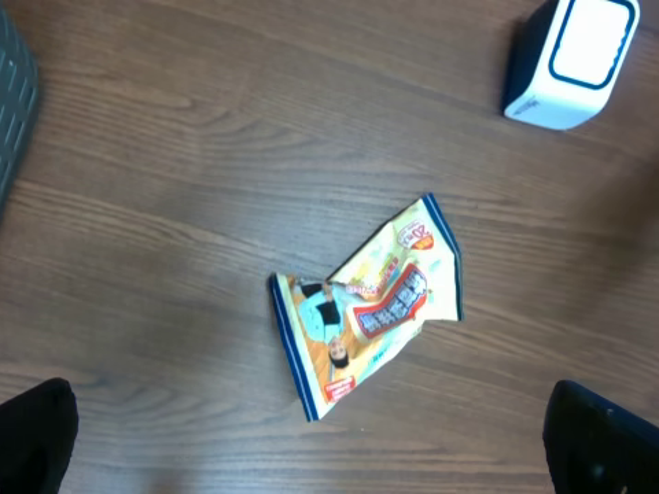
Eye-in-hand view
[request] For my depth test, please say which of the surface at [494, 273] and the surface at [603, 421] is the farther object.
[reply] The surface at [494, 273]
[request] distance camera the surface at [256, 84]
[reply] 45.3 cm
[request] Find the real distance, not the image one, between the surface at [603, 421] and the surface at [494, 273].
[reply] 44.9 cm
